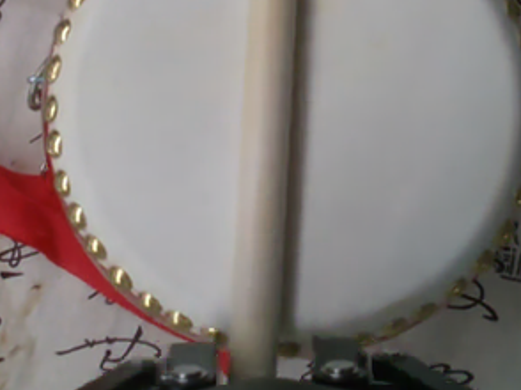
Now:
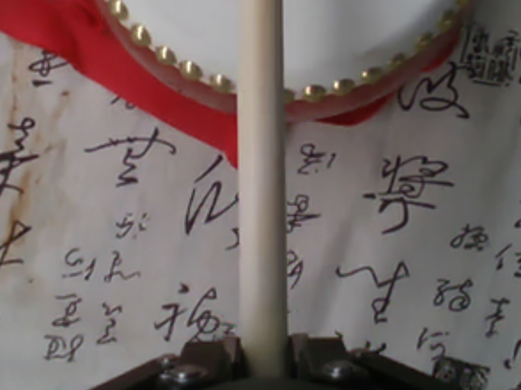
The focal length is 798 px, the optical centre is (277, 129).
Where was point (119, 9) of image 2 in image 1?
[96, 249]
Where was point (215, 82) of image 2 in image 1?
[206, 335]
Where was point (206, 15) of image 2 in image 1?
[198, 260]
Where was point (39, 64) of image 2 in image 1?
[9, 253]
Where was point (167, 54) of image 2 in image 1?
[151, 301]
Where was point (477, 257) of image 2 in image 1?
out of view
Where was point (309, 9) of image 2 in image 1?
[321, 255]
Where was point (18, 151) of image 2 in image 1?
out of view
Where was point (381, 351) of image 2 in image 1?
out of view
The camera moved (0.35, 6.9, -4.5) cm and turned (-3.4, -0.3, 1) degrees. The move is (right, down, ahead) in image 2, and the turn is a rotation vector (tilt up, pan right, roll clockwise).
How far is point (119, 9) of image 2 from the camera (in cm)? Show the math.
Match in image 1: (96, 249)
Lens distortion: small
Corrected for the turn = (96, 249) rotated by (3.4, 0.3, -1) degrees = (103, 204)
Shift in y = 204 − 9 = 195 px
Pixels from centre = 204 − 129 = 75 px
Depth = (focal length × move down − pixels from centre × move ahead) ÷ shift = (798 × 6.9 − 75 × (-4.5)) ÷ 195 = (5506.2 − (-337.5)) ÷ 195 = 5843.7 ÷ 195 = 30.0 cm
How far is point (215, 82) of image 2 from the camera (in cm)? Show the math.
Match in image 1: (206, 335)
Lens distortion: small
Corrected for the turn = (206, 335) rotated by (3.4, 0.3, -1) degrees = (214, 286)
Shift in y = 286 − 82 = 204 px
Pixels from centre = 286 − 129 = 157 px
Depth = (focal length × move down − pixels from centre × move ahead) ÷ shift = (798 × 6.9 − 157 × (-4.5)) ÷ 204 = (5506.2 − (-706.5)) ÷ 204 = 6212.7 ÷ 204 = 30.5 cm
